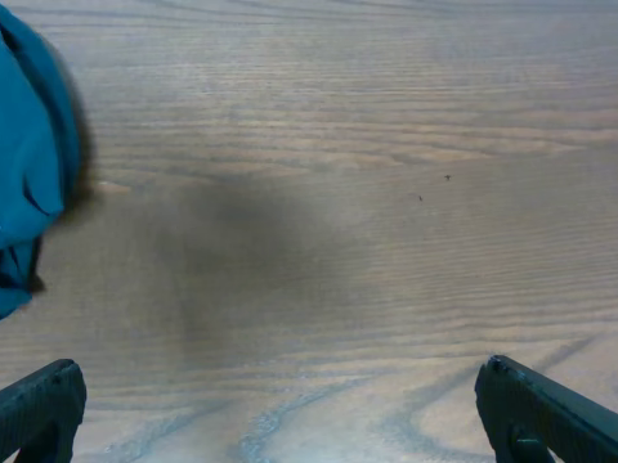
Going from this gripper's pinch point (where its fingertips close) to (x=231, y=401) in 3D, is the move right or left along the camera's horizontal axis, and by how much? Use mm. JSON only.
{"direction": "left", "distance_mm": 49}

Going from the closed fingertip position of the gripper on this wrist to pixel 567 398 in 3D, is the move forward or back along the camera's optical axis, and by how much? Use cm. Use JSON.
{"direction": "back", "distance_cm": 2.2}

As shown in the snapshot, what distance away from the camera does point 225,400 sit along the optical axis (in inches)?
11.72

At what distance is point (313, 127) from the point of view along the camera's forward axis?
1.330 feet

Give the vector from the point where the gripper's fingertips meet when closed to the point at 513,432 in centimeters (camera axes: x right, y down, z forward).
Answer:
(4.8, 0.6, -0.9)

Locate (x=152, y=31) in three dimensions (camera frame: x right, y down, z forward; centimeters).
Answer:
(-16.4, -20.9, 42.5)

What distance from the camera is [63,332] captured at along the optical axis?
0.298 m

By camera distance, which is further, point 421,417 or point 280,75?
point 280,75

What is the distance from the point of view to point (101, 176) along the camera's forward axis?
0.352 meters

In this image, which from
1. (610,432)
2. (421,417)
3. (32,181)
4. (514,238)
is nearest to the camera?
(610,432)

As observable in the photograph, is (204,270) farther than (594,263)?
No

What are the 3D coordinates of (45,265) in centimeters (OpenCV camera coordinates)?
(-20.8, 2.7, 31.5)

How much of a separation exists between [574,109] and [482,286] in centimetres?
24.6

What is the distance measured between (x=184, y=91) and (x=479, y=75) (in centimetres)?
31.5

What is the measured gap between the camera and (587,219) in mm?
409

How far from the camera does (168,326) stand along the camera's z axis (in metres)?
0.312

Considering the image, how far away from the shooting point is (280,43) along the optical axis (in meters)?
0.443

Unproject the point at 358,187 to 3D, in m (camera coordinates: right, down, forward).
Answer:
(0.044, -0.040, 0.386)

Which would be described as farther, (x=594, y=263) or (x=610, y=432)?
(x=594, y=263)

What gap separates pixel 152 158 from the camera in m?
0.367

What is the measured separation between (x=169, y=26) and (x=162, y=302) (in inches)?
11.70

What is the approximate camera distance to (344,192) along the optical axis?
0.382m

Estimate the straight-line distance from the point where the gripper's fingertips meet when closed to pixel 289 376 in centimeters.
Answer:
22.9

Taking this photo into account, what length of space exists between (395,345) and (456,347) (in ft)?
0.162

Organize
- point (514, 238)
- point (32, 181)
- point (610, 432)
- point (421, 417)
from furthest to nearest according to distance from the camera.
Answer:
point (514, 238) → point (421, 417) → point (32, 181) → point (610, 432)

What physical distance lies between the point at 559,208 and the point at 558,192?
0.062ft

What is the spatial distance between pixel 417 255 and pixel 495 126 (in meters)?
0.175
